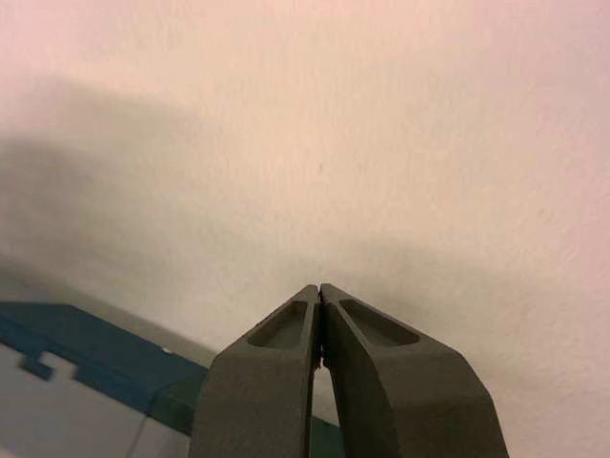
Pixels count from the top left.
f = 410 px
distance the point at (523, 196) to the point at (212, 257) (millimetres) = 199
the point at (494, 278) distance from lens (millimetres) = 244
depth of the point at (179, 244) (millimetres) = 263
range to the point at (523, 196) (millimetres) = 253
